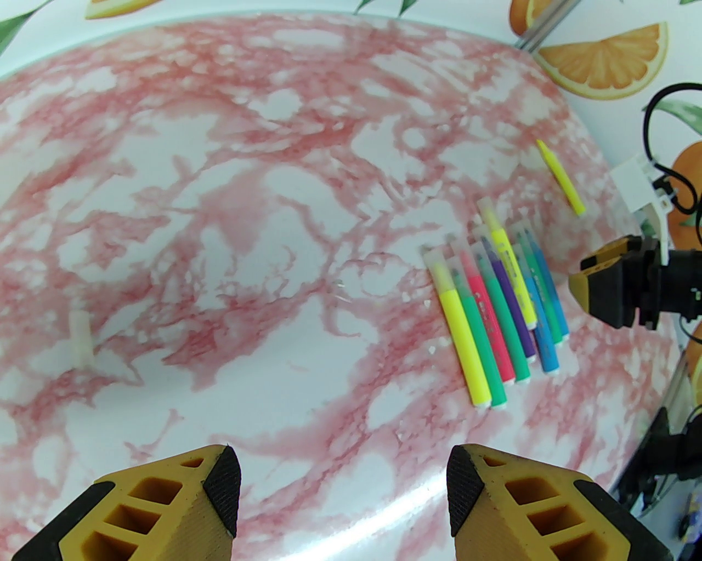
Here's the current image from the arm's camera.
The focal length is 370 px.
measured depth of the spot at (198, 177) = 257 millimetres
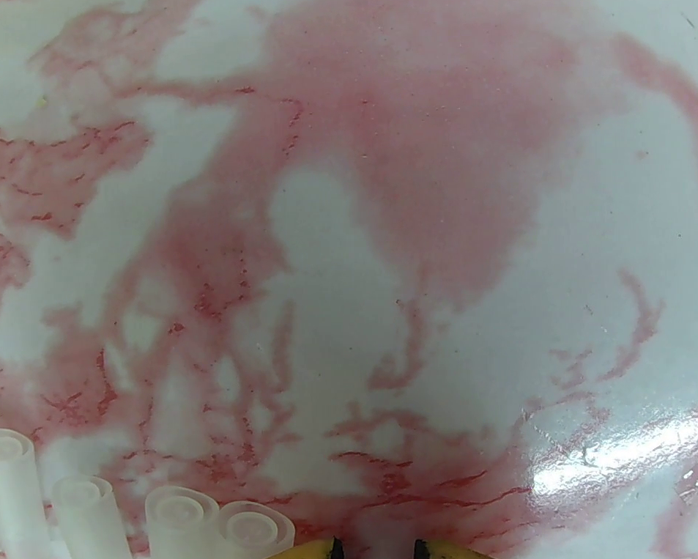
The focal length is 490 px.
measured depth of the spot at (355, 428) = 84 millimetres
